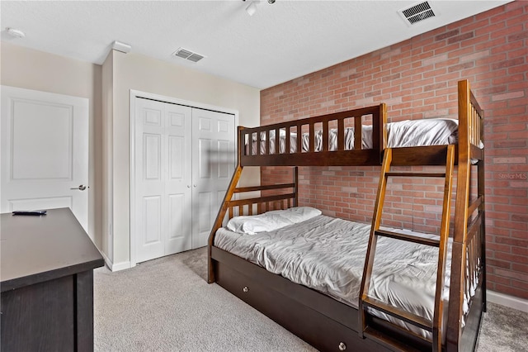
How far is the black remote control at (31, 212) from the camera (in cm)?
160.6
